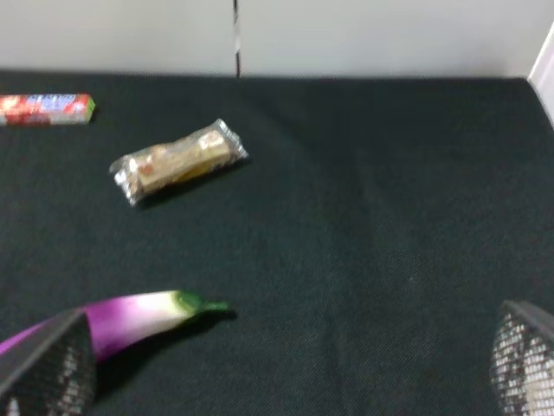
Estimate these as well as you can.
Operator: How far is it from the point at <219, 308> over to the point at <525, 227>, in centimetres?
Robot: Roughly 29.9 centimetres.
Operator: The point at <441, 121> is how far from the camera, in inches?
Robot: Roughly 23.9 inches.
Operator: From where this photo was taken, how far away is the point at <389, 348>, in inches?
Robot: Roughly 16.3 inches.
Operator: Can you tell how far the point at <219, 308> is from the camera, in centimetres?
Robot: Roughly 41.9 centimetres.
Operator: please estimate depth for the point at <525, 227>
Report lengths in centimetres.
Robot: Roughly 50.3 centimetres.
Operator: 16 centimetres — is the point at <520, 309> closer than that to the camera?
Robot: Yes.
